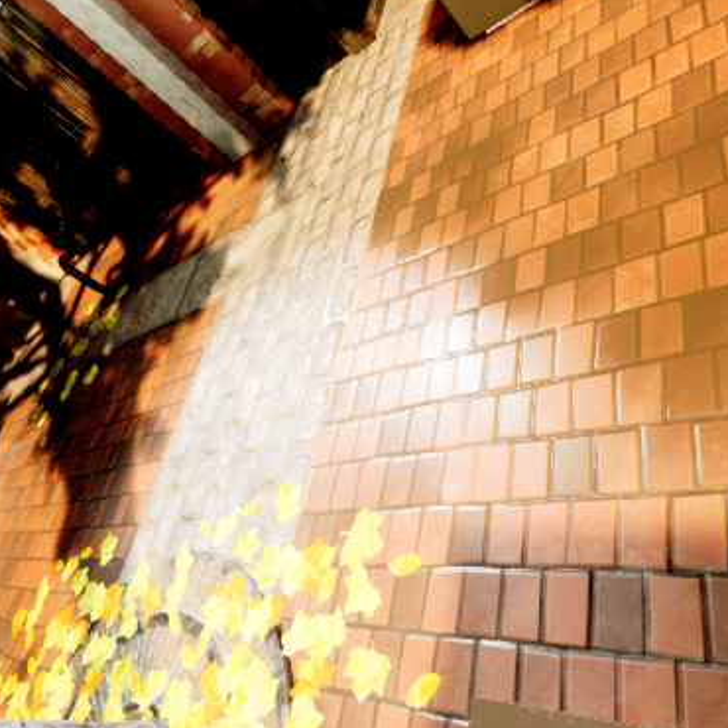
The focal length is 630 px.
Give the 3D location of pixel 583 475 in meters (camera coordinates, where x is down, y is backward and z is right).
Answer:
(0.31, -1.82, 0.61)

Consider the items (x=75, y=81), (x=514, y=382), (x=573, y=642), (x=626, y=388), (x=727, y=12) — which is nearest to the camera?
(x=573, y=642)

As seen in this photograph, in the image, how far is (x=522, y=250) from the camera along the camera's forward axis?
2.43 m

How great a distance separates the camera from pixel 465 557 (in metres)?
1.93

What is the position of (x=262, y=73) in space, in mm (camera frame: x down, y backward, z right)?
(-2284, -4895, -810)

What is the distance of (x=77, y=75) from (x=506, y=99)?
4.23 meters

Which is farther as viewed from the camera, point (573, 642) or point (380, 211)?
point (380, 211)

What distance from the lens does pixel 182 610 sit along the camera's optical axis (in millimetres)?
2671

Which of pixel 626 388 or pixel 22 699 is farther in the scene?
pixel 22 699

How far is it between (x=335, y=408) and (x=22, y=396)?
4952mm

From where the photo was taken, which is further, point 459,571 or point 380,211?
point 380,211

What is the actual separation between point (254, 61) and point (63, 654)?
13.9 feet

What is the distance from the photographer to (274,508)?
2.62 metres

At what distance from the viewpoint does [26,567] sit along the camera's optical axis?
161 inches

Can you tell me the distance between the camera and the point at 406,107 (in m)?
3.70

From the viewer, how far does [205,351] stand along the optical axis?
12.6 ft

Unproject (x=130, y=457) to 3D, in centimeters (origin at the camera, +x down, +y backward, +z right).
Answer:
(58, -385, -146)

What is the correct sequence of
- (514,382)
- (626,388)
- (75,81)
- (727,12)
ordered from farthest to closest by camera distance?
1. (75,81)
2. (727,12)
3. (514,382)
4. (626,388)

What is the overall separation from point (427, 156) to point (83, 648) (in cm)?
302

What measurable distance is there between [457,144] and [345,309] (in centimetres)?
99

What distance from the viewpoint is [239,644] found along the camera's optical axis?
7.65 feet

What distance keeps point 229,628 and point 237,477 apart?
2.33 feet

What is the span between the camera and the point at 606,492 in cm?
175
